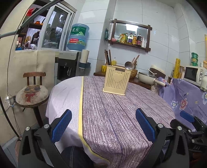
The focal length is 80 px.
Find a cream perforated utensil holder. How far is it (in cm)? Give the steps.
Position in the image: (117, 80)
Edges: (105, 78), (128, 82)
Size in pixels = sqrt((128 - 105)^2 + (82 - 78)^2) = 23 px
True size ≈ 13.1 cm
Depth = focal length * true size / size in pixels = 80 * 13.1 / 23 = 45.6 cm
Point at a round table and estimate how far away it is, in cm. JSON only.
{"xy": [116, 116], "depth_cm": 26.0}
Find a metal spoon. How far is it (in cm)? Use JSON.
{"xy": [129, 65], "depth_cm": 44.0}
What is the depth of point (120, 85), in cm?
44.3
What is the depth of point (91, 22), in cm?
91.9
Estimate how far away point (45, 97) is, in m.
0.465
